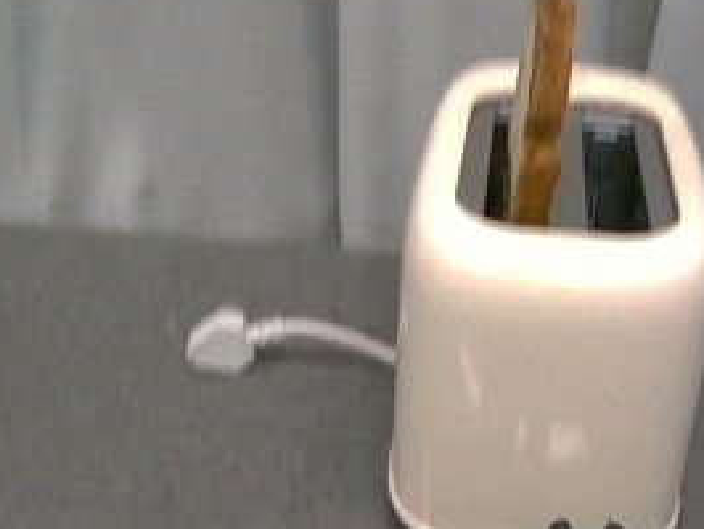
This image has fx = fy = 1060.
Q: Please tell me the depth of the spot at pixel (512, 220) as seen from the camera. Reply in plain English.
A: 40.8 cm or so.
Q: Please tell me the depth of the spot at pixel (67, 252) as seen from the camera. Reply in plain English.
A: 73.6 cm or so.
Q: Please tell me the depth of the spot at pixel (295, 75) as seen from the camera. Reply in plain English.
A: 69.4 cm or so.
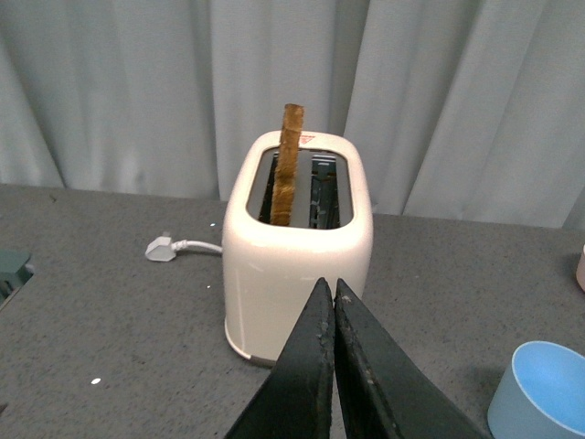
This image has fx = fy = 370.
Q: Please tell me the depth of the spot at pixel (52, 141) as seen from the camera. Reply in plain English.
A: 58.2 cm or so.
Q: Please tell me the depth of the spot at pixel (430, 69) as seen from the camera. Reply in plain English.
A: 47.2 cm or so.
Q: Please tell me the depth of the spot at pixel (249, 175) as seen from the camera. Reply in plain English.
A: 34.4 cm or so.
